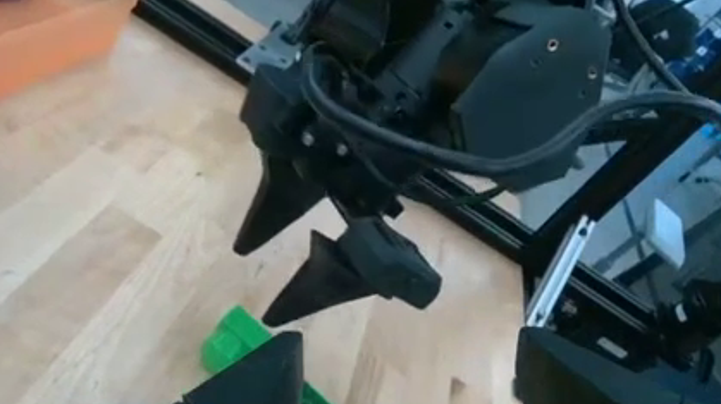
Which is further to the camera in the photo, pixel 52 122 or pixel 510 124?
pixel 52 122

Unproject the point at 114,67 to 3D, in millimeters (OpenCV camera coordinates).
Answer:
(-246, -133, 564)

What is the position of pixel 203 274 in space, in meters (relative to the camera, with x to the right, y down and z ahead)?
(-0.123, 0.057, 0.434)

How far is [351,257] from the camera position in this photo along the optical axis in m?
0.273

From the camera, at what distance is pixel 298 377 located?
9.8 cm

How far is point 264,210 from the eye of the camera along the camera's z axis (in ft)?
1.224

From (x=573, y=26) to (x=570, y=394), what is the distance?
19.0 cm

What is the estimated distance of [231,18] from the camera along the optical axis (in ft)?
2.563

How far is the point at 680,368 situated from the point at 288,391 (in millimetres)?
830

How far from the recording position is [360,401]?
42.5 centimetres

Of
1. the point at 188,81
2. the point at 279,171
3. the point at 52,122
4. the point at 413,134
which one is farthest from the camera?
the point at 188,81

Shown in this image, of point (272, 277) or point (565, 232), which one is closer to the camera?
point (272, 277)

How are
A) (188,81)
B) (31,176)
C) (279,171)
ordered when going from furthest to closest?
(188,81), (31,176), (279,171)

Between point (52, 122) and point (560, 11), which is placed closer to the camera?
point (560, 11)

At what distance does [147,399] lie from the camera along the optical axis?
13.24 inches

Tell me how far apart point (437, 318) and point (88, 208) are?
333mm

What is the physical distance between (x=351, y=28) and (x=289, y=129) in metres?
0.060

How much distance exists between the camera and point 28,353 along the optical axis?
1.047 ft

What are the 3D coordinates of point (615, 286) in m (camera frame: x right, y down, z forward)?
(0.357, 0.119, 0.776)

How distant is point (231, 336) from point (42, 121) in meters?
0.251

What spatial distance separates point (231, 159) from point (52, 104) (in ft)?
0.532

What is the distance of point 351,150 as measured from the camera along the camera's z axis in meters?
0.298

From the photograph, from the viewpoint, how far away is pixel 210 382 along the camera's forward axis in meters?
0.079
